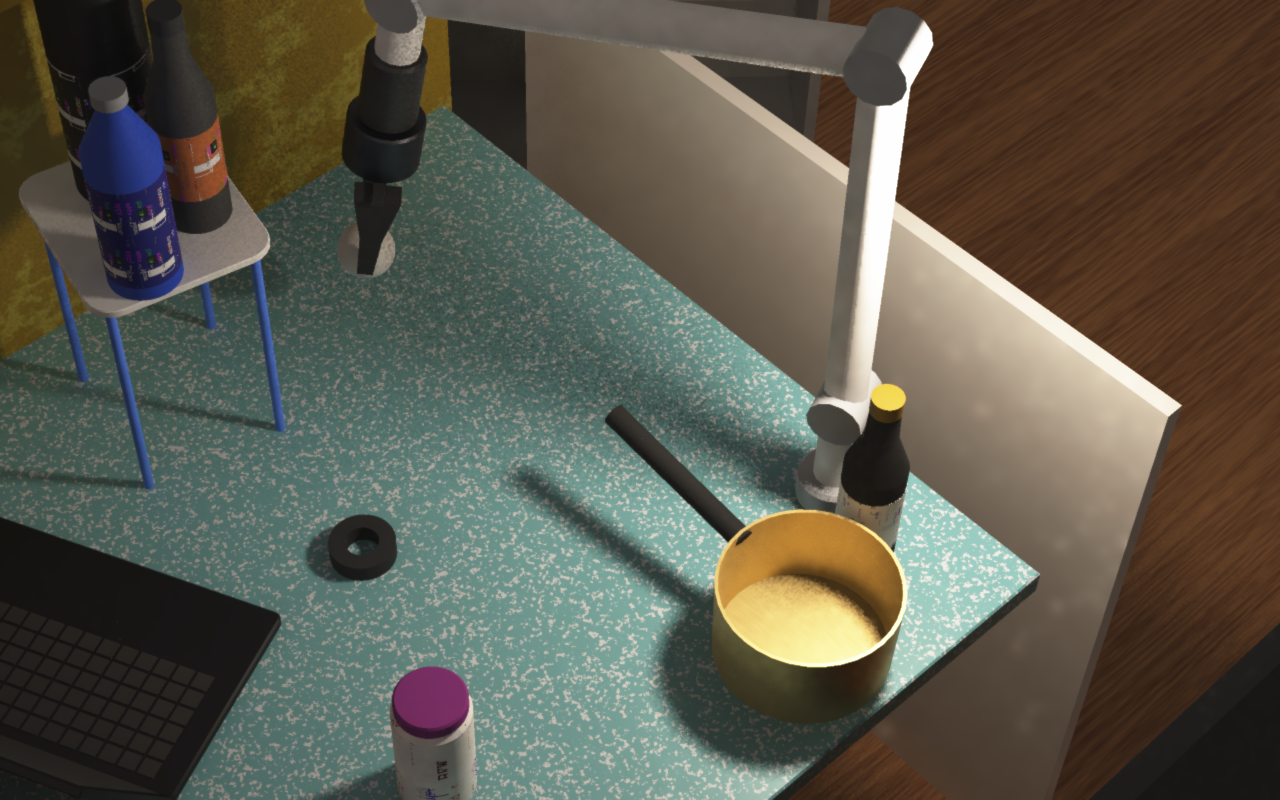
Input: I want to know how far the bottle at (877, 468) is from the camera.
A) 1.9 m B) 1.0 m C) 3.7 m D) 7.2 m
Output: A) 1.9 m
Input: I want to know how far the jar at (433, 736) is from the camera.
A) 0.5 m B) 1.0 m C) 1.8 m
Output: C) 1.8 m
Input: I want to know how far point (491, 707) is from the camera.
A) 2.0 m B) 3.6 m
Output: A) 2.0 m
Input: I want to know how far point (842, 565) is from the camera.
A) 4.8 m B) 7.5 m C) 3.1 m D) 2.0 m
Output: D) 2.0 m
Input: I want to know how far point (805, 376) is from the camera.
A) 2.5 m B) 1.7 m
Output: A) 2.5 m
